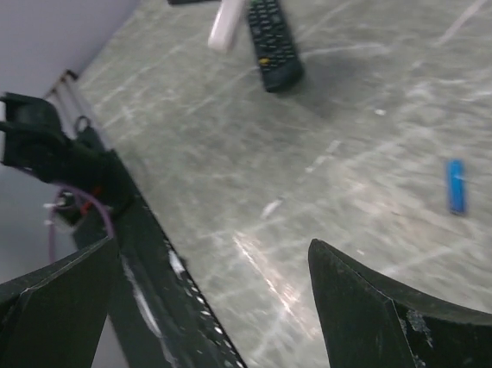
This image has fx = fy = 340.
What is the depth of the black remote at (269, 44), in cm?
40.1
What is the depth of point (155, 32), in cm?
56.8
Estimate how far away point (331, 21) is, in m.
0.39
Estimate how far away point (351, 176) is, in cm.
31.8
